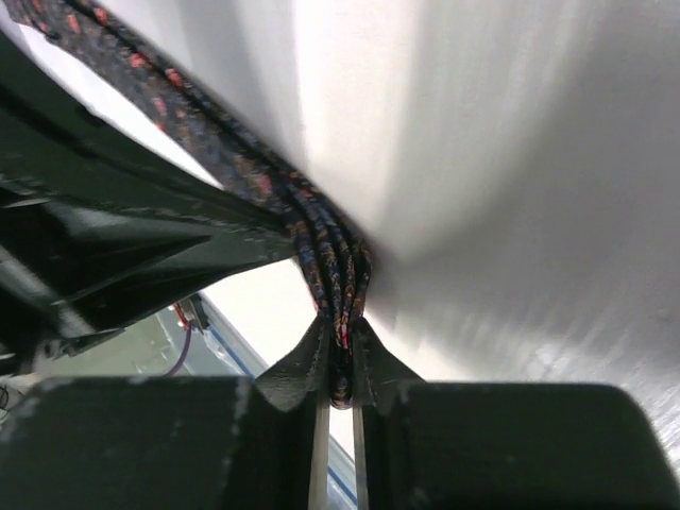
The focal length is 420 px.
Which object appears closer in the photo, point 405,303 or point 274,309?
point 405,303

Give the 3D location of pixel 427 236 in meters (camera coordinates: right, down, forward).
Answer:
(0.025, -0.007, 0.128)

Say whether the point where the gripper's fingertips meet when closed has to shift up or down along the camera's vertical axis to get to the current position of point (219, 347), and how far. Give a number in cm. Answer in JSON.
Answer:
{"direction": "down", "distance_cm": 8.6}

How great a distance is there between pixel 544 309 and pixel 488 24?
69mm

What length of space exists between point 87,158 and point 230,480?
0.124 meters

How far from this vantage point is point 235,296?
1.067 feet

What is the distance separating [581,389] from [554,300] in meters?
0.076

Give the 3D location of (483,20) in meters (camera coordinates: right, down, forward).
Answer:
(0.028, -0.048, 0.083)

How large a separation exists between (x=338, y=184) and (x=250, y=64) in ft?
0.185

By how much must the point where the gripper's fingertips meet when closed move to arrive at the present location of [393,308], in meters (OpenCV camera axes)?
(0.020, 0.003, 0.014)

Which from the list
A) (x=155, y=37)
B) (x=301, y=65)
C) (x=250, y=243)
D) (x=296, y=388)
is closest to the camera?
(x=296, y=388)

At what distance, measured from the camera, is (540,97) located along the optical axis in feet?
0.268

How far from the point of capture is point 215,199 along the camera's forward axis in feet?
0.501

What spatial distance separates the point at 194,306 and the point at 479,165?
39.5cm

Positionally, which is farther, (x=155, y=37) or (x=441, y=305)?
(x=155, y=37)

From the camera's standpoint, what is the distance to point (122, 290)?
158mm

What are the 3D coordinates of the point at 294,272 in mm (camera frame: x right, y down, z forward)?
(-26, 7, 213)

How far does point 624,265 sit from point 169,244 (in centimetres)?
14.0

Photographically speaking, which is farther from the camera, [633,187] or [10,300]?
[10,300]

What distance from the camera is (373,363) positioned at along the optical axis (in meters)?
0.087

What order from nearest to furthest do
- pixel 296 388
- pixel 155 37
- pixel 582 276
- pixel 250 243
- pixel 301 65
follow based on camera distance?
pixel 296 388
pixel 582 276
pixel 301 65
pixel 250 243
pixel 155 37

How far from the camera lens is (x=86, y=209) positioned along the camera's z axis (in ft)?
0.438

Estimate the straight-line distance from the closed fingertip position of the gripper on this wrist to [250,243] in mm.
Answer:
43

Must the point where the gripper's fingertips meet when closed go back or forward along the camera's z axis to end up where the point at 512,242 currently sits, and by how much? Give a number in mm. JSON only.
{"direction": "back", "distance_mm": 45}

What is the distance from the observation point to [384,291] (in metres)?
0.163

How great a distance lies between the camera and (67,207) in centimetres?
13.2

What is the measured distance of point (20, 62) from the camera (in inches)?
4.67
